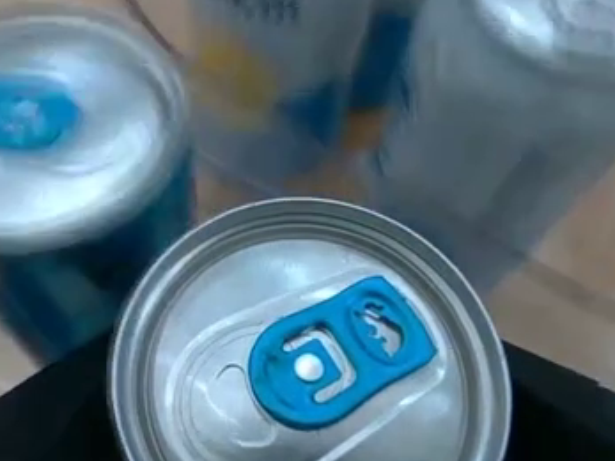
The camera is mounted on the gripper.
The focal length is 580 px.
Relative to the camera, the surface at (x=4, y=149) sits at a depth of 88 millimetres.
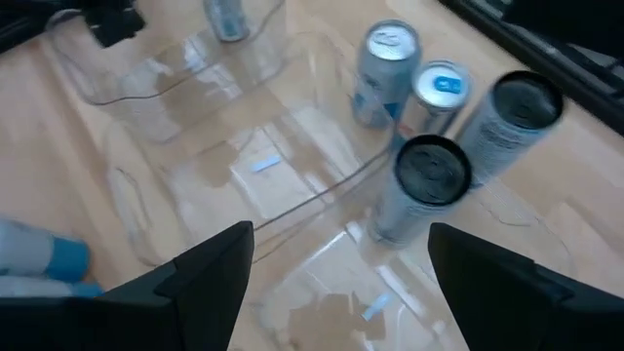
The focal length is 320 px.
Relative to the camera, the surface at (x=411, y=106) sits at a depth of 290 millimetres.
